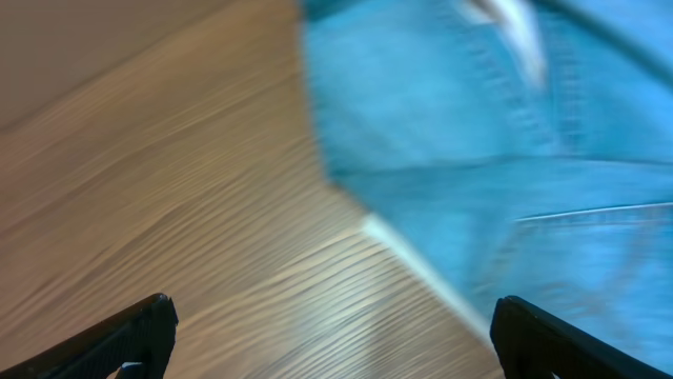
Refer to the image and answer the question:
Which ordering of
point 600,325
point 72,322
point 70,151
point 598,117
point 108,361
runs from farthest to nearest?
1. point 70,151
2. point 72,322
3. point 598,117
4. point 600,325
5. point 108,361

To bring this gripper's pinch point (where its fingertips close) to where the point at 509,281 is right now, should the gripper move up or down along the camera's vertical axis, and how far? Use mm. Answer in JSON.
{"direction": "down", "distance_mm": 41}

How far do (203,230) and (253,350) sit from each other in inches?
5.33

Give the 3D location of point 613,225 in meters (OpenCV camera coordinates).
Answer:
(0.217, 0.029, 0.262)

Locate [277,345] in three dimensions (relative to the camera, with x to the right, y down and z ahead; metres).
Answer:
(-0.053, 0.147, 0.317)

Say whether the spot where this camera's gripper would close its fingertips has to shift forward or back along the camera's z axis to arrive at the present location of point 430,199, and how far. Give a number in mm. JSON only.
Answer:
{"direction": "forward", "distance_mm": 205}

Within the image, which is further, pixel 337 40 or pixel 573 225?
pixel 337 40

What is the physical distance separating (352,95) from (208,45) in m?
0.234

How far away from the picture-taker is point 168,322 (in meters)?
0.093

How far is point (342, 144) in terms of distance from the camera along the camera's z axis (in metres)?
0.353

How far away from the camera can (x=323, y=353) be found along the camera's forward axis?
0.308 m

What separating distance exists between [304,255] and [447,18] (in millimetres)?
275

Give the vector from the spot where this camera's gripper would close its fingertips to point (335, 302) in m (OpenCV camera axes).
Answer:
(0.003, 0.073, 0.225)

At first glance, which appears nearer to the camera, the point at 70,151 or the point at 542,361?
the point at 542,361

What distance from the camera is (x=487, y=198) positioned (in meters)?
0.284

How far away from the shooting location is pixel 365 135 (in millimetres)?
338

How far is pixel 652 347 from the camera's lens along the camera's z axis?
0.243m

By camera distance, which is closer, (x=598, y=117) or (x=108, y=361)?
(x=108, y=361)

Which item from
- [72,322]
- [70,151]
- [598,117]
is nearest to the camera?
[598,117]

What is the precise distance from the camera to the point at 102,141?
1.438ft

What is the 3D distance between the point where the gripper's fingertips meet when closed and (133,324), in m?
0.049

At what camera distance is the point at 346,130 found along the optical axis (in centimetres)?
35.3

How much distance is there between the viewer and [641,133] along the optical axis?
0.894 ft

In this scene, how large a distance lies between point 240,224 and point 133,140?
0.641ft

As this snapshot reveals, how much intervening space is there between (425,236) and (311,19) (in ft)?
1.004

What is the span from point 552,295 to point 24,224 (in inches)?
22.68

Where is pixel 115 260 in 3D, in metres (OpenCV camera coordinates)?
(-0.244, 0.081, 0.378)
